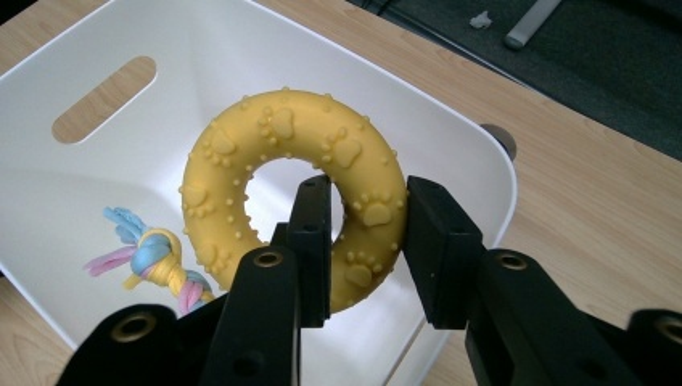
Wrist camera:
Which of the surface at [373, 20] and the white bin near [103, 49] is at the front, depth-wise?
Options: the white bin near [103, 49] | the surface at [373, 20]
the white bin near [103, 49]
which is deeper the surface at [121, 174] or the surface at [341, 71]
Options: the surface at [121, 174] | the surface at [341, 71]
the surface at [121, 174]
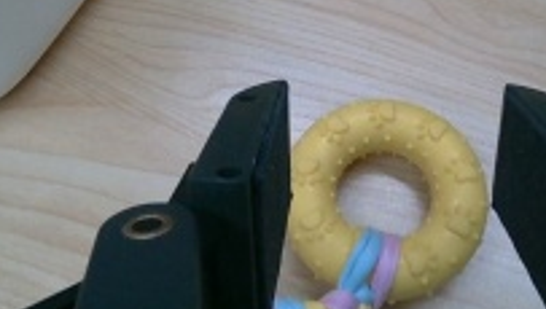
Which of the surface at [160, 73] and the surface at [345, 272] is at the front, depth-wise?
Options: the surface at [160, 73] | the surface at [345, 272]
the surface at [345, 272]
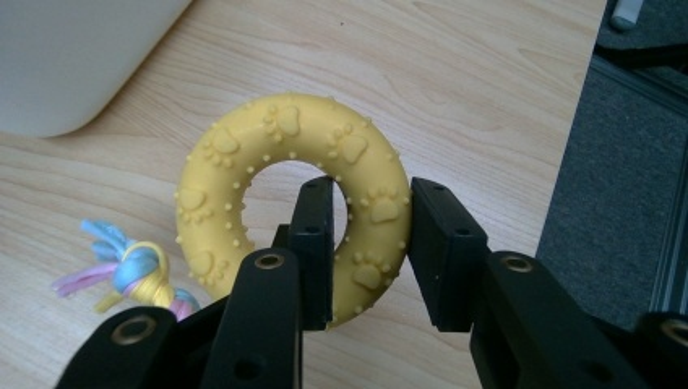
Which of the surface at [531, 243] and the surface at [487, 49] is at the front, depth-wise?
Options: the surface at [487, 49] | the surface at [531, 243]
the surface at [531, 243]
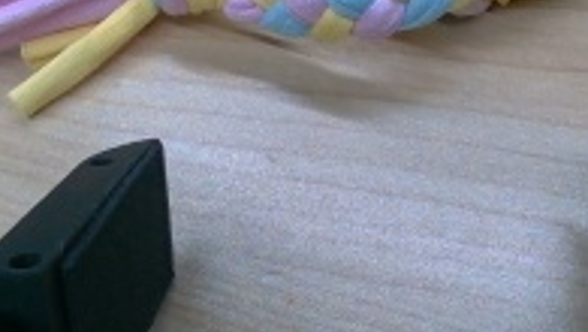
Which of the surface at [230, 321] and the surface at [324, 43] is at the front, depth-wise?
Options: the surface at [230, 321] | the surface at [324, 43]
the surface at [230, 321]
